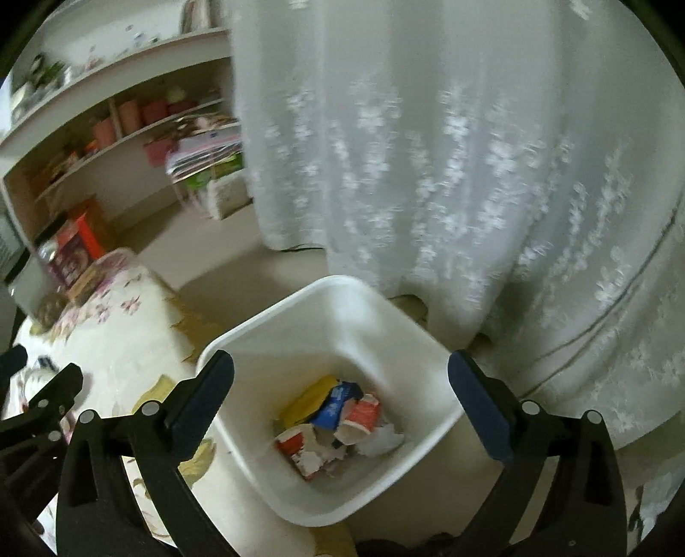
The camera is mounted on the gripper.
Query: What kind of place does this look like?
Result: A room in a home
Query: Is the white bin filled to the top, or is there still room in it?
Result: There is still plenty of room, with only a few crumpled wrappers at the bottom.
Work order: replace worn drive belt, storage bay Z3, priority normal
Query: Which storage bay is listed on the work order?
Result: Z3
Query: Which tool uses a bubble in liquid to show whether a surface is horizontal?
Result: A spirit level
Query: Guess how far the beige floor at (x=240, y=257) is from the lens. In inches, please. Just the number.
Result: 30.7
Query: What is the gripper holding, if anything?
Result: The white bin
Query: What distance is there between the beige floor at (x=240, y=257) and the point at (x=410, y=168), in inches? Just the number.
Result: 23.4
